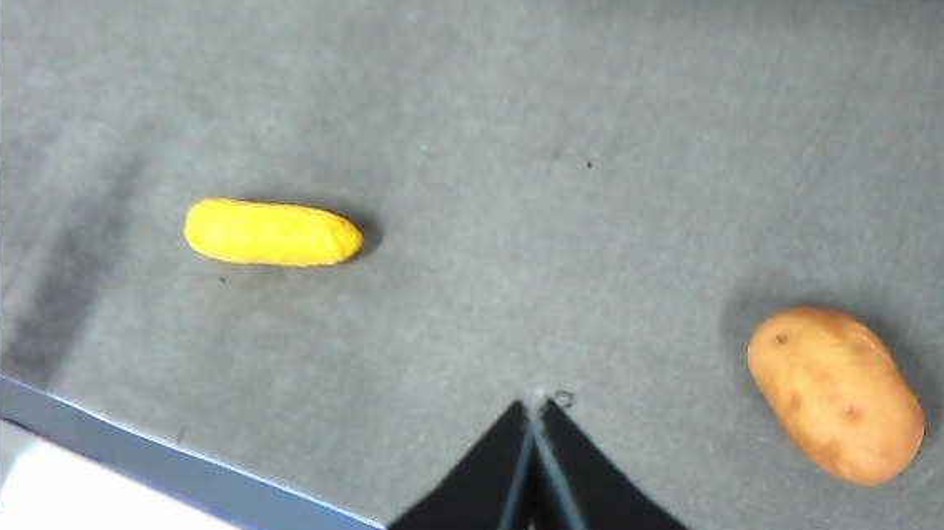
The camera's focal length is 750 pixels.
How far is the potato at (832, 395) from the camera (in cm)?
34.6
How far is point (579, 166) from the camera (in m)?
0.489
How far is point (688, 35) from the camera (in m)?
0.498
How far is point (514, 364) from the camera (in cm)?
45.7
